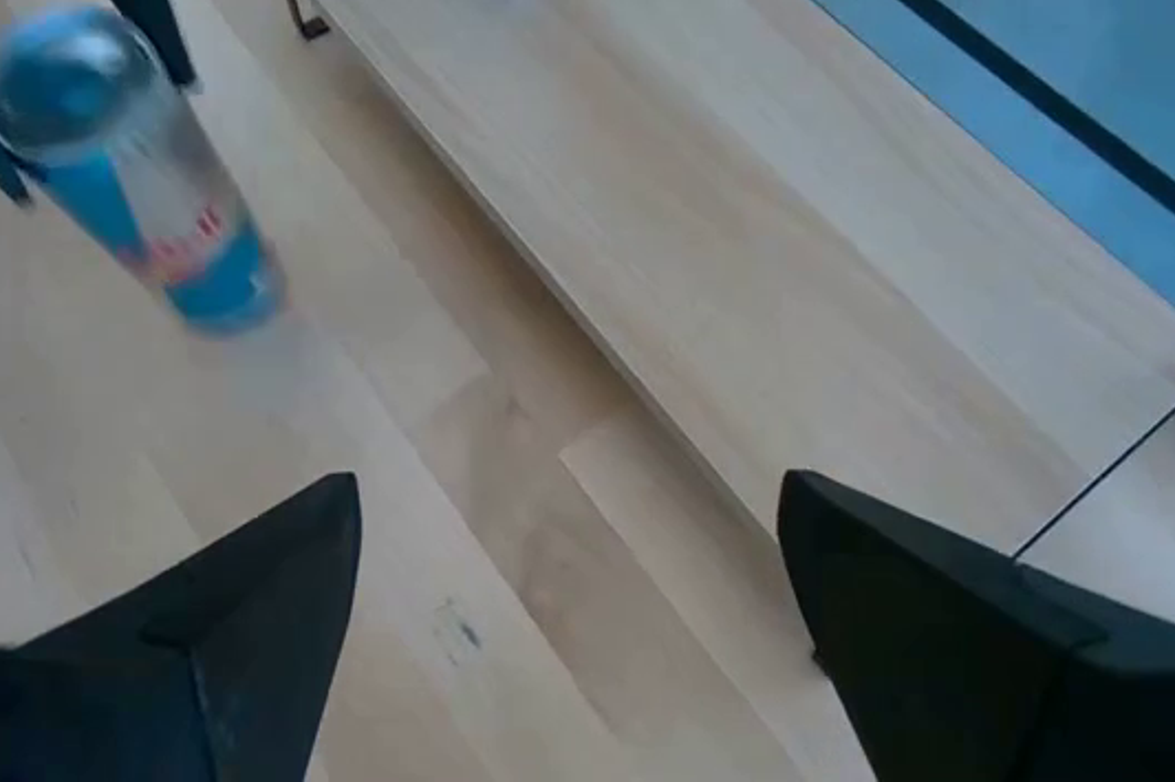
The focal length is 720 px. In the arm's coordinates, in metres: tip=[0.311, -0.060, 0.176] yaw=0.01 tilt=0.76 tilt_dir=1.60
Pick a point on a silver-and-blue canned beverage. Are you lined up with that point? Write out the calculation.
Silver-and-blue canned beverage: at (76, 98)
Where the gripper would land if lowered vertically: (538, 617)
Offset right in the picture: about -0.126 m
Offset up in the picture: about 0.120 m
Picture right, in the arm's axes = (cos(yaw), sin(yaw)) = (cos(0.01), sin(0.01)) = (1.000, 0.010)
Picture up, in the arm's axes = (-sin(yaw), cos(yaw)) = (-0.010, 1.000)
Move = offset right * picture right + offset up * picture up = -0.126 * (1.000, 0.010) + 0.120 * (-0.010, 1.000) = (-0.127, 0.119) m
New position = tip + move = (0.311, -0.060) + (-0.127, 0.119) = (0.184, 0.059) m
Length of the move = sqrt((-0.127)^2 + 0.119^2) = 0.174 m
Lined up (within 0.02 m)? 0.174 >= 0.02, so no
